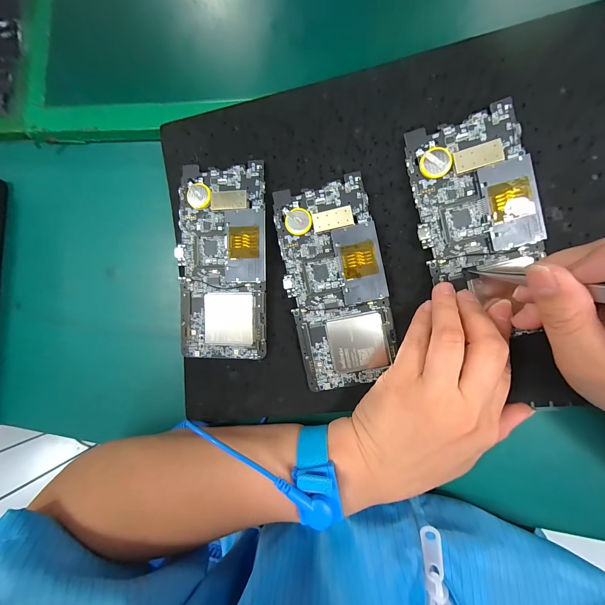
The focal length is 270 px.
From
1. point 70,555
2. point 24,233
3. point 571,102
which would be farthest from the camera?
point 24,233

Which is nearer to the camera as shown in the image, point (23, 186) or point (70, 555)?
point (70, 555)

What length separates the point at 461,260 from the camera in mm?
195

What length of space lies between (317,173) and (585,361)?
19.9 cm

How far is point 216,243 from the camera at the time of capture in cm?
22.1

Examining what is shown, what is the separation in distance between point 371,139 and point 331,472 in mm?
230

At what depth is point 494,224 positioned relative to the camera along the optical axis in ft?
0.609

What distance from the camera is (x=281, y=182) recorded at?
216 mm

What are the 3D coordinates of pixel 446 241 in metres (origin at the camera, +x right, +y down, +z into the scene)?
(0.103, -0.044, 0.195)

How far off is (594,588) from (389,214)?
26.9cm

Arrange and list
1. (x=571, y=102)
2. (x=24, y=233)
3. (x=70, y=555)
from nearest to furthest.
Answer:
(x=70, y=555) → (x=571, y=102) → (x=24, y=233)

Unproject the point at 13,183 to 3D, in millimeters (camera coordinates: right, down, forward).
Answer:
(-293, -120, 276)

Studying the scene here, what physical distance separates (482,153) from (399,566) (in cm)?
25.6

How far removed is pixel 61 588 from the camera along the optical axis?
0.133 meters

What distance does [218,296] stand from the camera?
0.725ft

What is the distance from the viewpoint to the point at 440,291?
0.189 m

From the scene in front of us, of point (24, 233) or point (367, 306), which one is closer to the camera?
point (367, 306)

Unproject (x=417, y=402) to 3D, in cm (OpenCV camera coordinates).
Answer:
(6.8, 5.9, 16.1)

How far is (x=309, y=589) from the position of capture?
16.8 centimetres

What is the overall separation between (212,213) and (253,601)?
0.249 metres

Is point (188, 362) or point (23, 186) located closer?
point (188, 362)

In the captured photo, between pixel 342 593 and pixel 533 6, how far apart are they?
100.0cm

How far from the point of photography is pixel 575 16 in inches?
6.46
